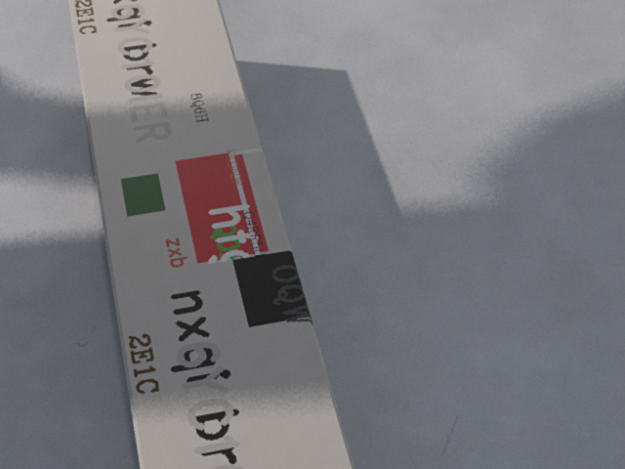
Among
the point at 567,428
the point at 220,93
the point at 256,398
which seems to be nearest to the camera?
the point at 256,398

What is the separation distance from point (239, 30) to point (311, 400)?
0.18 metres

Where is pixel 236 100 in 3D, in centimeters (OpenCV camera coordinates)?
(-2.1, -3.8, 33.2)

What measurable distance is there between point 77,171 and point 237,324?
0.11m

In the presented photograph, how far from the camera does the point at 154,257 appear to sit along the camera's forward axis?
0.961 ft

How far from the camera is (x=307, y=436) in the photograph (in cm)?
25.9

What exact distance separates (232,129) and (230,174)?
0.057 feet

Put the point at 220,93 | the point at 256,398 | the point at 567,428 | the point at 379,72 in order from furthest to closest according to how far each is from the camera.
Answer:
the point at 379,72, the point at 220,93, the point at 567,428, the point at 256,398

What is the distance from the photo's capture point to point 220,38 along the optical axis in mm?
350

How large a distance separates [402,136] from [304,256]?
0.197 ft

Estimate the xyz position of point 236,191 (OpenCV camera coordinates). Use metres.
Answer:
(-0.020, -0.011, 0.308)

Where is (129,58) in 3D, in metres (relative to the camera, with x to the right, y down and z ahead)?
(-0.054, -0.052, 0.343)

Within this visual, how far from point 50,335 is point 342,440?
0.337 feet

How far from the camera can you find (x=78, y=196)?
0.36 metres

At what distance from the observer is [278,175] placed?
0.36 m

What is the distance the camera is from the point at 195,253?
0.964ft

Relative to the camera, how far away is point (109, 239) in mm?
296

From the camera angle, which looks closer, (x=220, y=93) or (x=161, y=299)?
(x=161, y=299)

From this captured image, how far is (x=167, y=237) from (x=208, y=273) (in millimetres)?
16

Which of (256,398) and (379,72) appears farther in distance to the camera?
(379,72)

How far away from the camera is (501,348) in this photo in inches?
12.65

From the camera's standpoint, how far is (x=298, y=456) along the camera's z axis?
0.839ft
